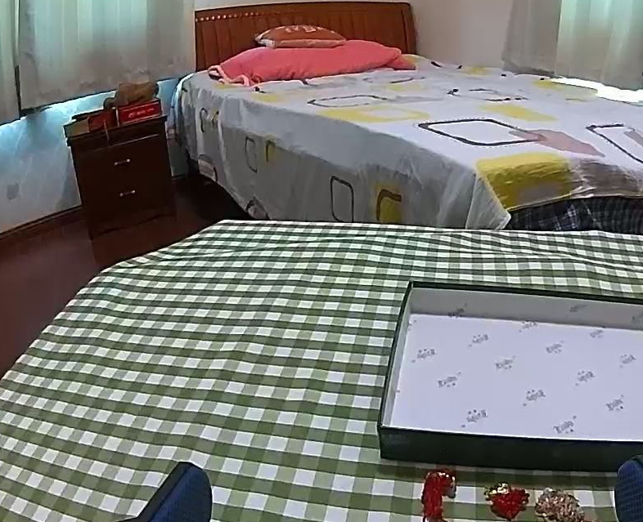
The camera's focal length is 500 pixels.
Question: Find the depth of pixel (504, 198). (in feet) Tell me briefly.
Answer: 2.6 feet or so.

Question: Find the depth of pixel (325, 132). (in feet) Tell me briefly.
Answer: 3.8 feet or so.

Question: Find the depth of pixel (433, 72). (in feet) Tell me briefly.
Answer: 7.2 feet or so.

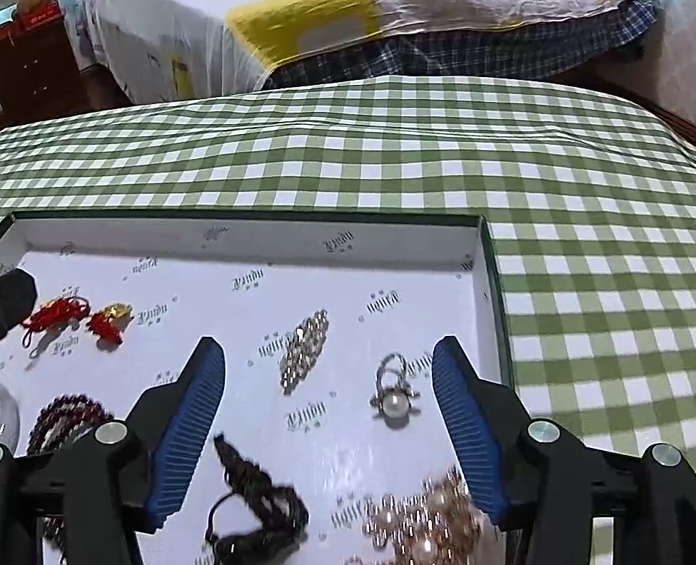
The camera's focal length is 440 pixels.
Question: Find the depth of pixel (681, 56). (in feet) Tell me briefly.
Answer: 3.4 feet or so.

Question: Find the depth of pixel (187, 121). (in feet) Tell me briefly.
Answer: 1.3 feet or so.

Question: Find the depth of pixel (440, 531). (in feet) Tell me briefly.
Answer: 0.5 feet or so.

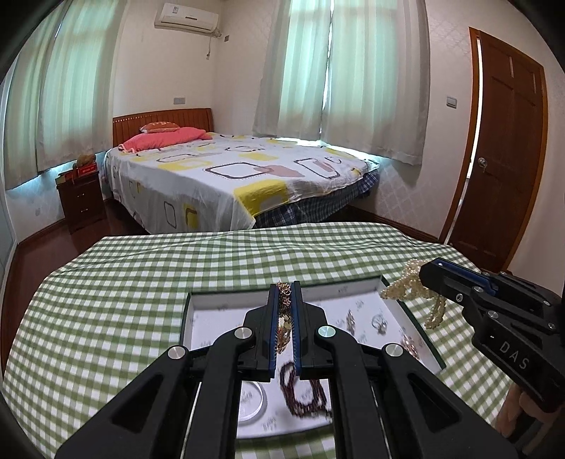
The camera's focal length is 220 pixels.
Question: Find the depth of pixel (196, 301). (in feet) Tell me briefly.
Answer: 1.0 feet or so.

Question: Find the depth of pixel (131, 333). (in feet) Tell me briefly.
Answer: 0.8 feet or so.

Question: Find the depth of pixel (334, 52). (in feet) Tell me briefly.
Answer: 4.3 feet or so.

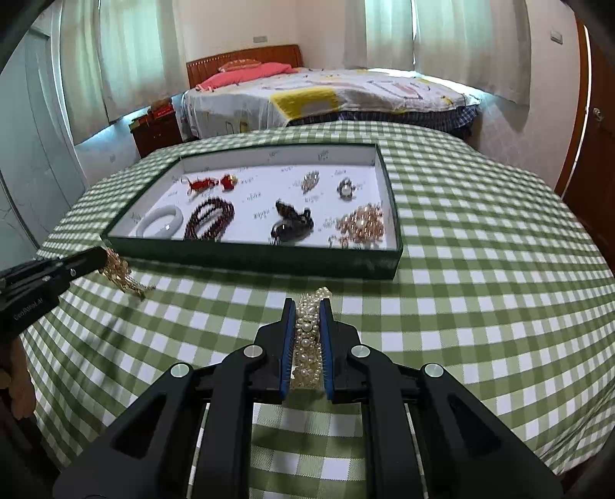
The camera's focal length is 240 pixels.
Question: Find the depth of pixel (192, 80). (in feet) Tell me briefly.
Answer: 5.7 feet or so.

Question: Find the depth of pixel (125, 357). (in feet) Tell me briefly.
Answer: 0.5 feet or so.

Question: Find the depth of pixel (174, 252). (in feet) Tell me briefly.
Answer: 0.6 feet or so.

